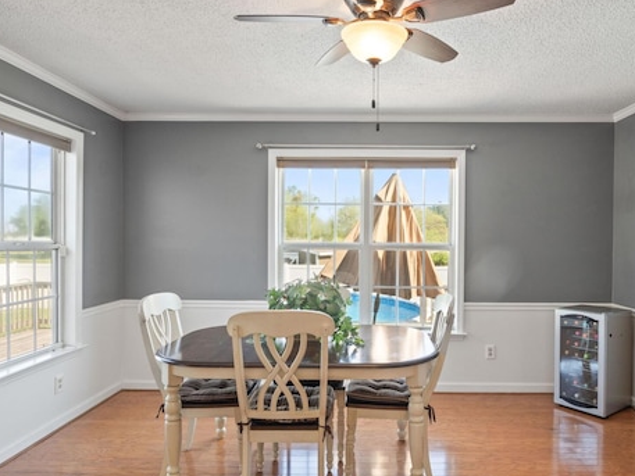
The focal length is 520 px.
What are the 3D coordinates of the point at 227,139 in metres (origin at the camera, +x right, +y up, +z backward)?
(-0.77, 0.85, -4.65)

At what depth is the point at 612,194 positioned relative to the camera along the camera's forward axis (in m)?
4.30

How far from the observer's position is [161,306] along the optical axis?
3355 mm

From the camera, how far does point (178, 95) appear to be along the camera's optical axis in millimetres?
4051

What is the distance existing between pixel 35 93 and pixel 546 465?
3901 millimetres

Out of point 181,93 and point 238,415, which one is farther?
point 181,93

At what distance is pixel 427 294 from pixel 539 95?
1.87 meters

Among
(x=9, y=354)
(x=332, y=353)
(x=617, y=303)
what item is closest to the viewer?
(x=332, y=353)

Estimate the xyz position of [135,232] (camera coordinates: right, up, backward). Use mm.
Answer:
(-1573, 45, -4715)

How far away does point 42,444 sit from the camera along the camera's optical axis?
3.41 m

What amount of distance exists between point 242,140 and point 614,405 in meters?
3.68

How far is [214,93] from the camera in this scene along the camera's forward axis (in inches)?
157

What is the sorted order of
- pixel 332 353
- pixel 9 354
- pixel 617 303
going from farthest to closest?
pixel 617 303 → pixel 9 354 → pixel 332 353

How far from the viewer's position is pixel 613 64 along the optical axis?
3.08 metres

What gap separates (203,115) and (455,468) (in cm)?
342

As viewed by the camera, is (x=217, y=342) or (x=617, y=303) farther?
(x=617, y=303)

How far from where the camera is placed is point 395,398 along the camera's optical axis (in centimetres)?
261

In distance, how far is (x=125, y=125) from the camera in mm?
4730

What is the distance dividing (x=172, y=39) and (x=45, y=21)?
0.61 m

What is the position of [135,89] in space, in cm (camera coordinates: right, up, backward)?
(-131, 108, -395)

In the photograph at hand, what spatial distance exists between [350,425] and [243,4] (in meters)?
2.15

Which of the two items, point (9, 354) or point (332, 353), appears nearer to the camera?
point (332, 353)

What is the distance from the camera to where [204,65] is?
337 centimetres
